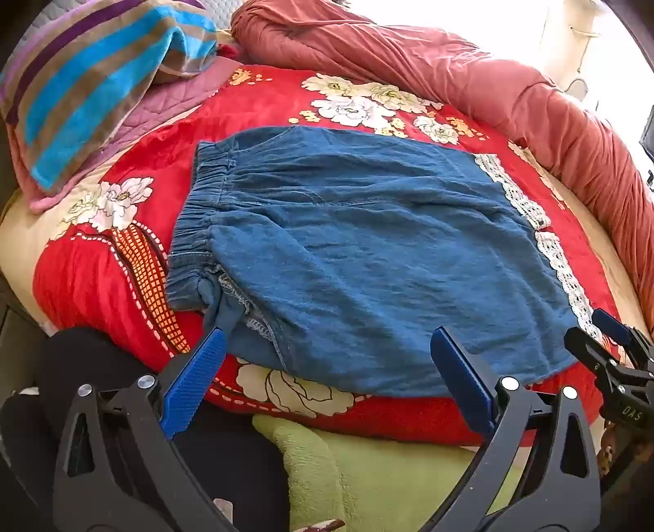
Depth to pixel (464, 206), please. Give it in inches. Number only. 10.3
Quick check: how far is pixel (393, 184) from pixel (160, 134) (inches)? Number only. 13.7
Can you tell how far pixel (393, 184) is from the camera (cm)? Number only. 24.7
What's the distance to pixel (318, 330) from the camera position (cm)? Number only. 14.9
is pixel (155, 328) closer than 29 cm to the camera yes
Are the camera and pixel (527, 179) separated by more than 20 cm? yes
